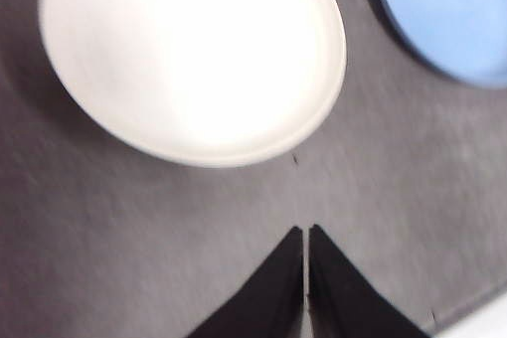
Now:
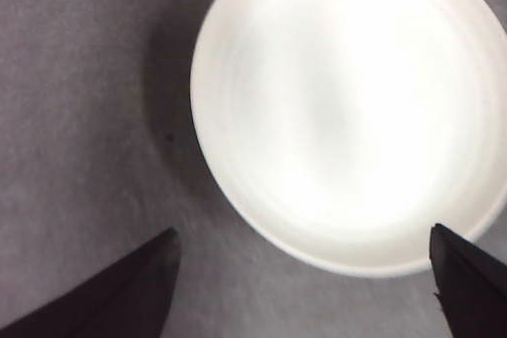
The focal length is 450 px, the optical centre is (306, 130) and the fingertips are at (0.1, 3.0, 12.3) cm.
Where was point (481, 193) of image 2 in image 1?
[314, 100]
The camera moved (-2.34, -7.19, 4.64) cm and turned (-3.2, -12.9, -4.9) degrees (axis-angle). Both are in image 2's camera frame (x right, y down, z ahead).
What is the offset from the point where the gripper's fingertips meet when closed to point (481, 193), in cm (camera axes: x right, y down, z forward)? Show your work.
Same point in image 1: (314, 100)
Lens distortion: small
Without the rotation = (314, 100) rotated by (3.2, 12.9, 4.9) degrees = (422, 79)
Shift in y = 79 - 193 = -114 px
Pixels from centre = 79 - 130 = -51 px
Depth = (focal length * move down - pixels from centre * move ahead) / shift = (450 * (-7.19) - (-51) * 4.64) / (-114) = (-3235.5 - (-236.64)) / (-114) = -2998.86 / (-114) = 26.3 cm
Right of the camera = (x - centre x) * depth / focal length = (481 - 306) * 26.3 / 450 = 10.2 cm
Down from the camera = (y - centre y) * depth / focal length = (193 - 130) * 26.3 / 450 = 3.7 cm
From the fingertips = (right, down, depth) - fingertips = (10.2, 3.7, 26.3) - (0.1, 3.0, 12.3) = (10.1, 0.7, 14.0) cm
Between the fingers? no
